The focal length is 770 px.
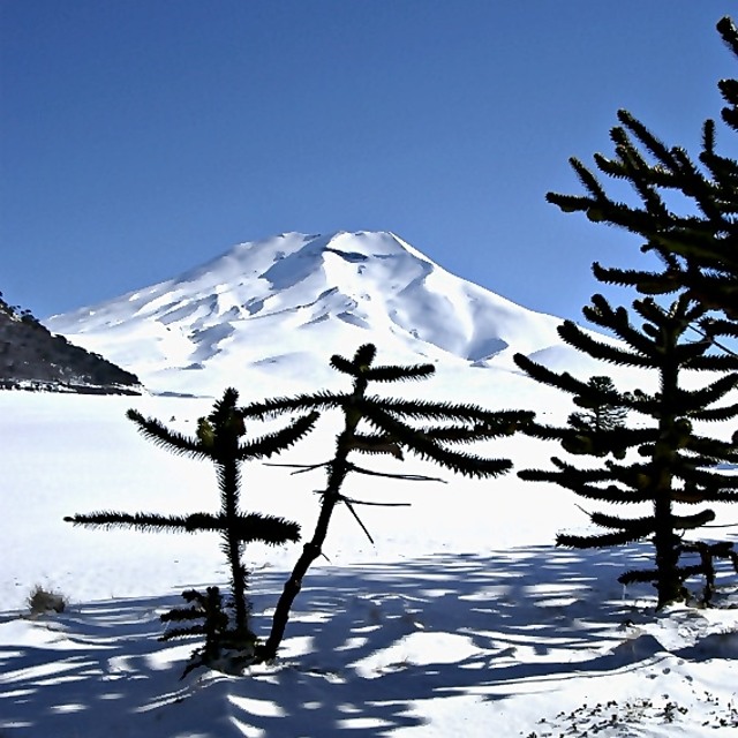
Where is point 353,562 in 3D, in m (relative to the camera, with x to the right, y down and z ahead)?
(-0.23, 2.91, 11.52)

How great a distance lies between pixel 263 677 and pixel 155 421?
1.56 meters

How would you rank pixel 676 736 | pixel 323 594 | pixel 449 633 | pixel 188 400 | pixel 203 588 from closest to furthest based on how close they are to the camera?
pixel 676 736, pixel 449 633, pixel 323 594, pixel 203 588, pixel 188 400

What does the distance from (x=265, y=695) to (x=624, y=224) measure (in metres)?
3.06

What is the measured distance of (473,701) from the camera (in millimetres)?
4105

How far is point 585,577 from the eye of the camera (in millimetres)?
8953

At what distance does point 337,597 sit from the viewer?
7281mm

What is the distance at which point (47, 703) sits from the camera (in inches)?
159

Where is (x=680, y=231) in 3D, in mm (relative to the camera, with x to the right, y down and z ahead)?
(1173, -518, 2879)

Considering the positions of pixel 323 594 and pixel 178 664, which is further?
pixel 323 594

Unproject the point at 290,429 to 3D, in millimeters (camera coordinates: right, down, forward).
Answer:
(-439, 336, 4254)

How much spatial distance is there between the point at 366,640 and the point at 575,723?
1.96 meters

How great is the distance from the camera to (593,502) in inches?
870

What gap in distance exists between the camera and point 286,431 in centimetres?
423

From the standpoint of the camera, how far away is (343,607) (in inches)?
265

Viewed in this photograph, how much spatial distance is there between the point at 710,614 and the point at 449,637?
207 cm

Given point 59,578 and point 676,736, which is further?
point 59,578

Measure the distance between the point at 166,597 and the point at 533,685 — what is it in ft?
16.6

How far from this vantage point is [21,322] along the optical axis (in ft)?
178

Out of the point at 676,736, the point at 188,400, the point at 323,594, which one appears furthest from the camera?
the point at 188,400

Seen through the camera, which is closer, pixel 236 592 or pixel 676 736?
pixel 676 736

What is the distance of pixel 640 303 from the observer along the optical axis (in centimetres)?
630

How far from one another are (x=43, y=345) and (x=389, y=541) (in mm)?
43254
